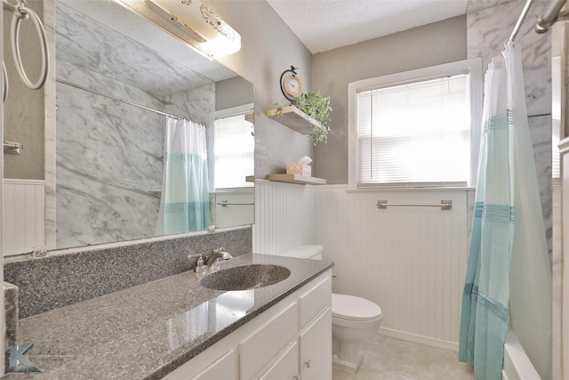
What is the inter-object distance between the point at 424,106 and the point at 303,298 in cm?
188

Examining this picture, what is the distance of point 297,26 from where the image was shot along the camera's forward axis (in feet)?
7.39

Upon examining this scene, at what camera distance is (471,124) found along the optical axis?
2070 mm

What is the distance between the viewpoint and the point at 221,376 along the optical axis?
2.53 ft

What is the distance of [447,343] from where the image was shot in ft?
6.97

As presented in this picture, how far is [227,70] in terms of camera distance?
5.18ft

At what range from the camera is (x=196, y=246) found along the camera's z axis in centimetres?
137

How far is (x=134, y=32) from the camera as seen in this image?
1127mm

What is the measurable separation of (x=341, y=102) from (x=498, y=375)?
2.23m

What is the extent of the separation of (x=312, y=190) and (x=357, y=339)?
1301 mm

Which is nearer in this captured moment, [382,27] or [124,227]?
[124,227]

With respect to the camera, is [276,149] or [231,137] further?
[276,149]

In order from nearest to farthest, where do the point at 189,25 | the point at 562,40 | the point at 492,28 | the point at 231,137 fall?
1. the point at 562,40
2. the point at 189,25
3. the point at 231,137
4. the point at 492,28

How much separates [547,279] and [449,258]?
64 centimetres

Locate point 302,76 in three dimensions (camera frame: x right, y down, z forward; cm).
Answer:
(17, -104, 251)

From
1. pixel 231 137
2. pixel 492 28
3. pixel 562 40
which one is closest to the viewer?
pixel 562 40

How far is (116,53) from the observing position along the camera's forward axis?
3.47 feet

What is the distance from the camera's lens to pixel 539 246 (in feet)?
5.01

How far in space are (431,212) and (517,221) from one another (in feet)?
2.06

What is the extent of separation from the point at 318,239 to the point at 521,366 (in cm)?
161

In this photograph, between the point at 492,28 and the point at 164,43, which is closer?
the point at 164,43

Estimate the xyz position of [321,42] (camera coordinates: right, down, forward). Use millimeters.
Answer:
(337, -1346, 2488)

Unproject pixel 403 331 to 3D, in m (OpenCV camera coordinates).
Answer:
(0.99, 1.18, 2.27)
